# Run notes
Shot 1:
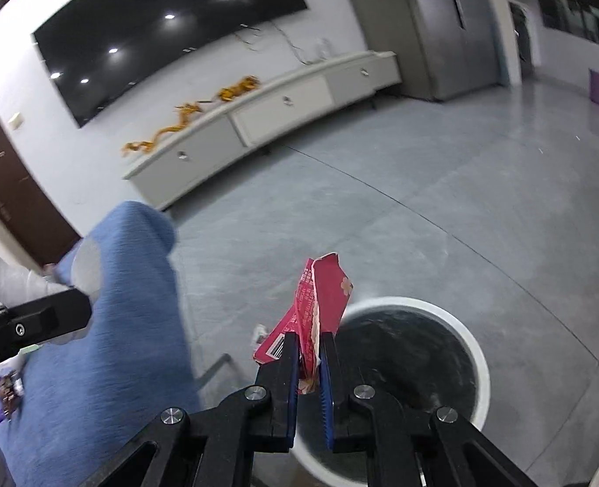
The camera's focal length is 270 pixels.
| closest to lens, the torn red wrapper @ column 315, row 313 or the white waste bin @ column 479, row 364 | the torn red wrapper |
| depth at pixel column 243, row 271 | 916 mm |
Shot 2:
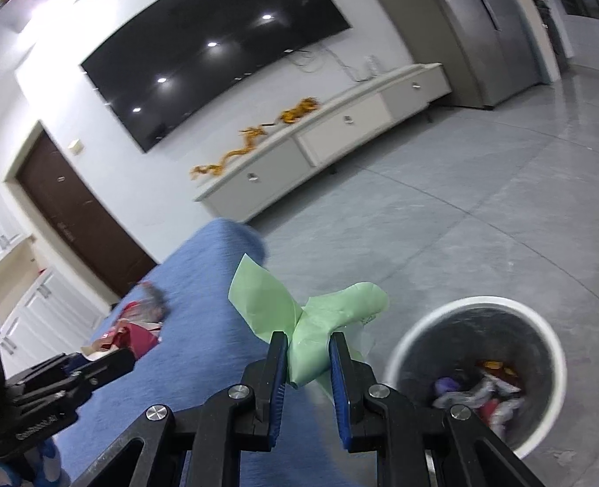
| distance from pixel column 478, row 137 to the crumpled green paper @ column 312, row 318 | 1542 mm |
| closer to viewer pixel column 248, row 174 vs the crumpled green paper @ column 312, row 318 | the crumpled green paper @ column 312, row 318 |
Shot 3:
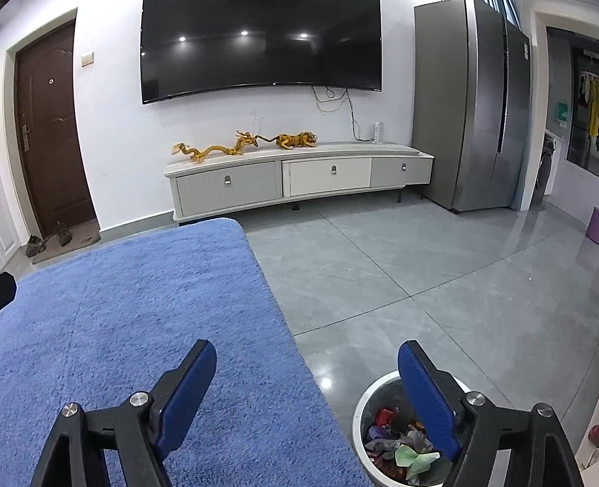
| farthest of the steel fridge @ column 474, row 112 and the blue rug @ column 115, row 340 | the steel fridge |
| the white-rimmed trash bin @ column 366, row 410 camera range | 383 mm |
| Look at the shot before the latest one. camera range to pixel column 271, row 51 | 1351 mm |
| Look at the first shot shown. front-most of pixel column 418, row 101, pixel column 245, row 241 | pixel column 245, row 241 |
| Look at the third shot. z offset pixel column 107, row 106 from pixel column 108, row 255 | 730 mm |
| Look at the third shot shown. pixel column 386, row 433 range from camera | 459 mm |
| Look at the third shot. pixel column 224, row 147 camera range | 1485 mm |
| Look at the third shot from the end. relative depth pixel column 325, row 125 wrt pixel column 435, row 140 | 539 mm |
